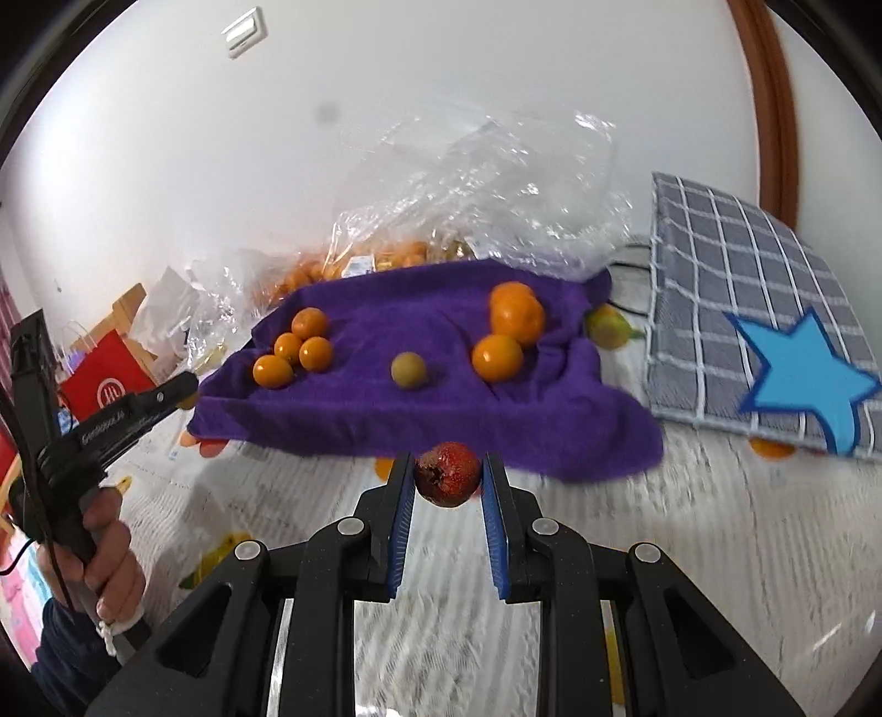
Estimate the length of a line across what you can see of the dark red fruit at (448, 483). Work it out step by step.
Actual size ~ 2.3 cm
Edge pixels: (448, 442), (448, 508)
Size in the image = 508 - 442 = 66 px
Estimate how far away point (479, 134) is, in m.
0.381
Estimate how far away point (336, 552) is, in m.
0.065
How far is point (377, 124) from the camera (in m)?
0.397
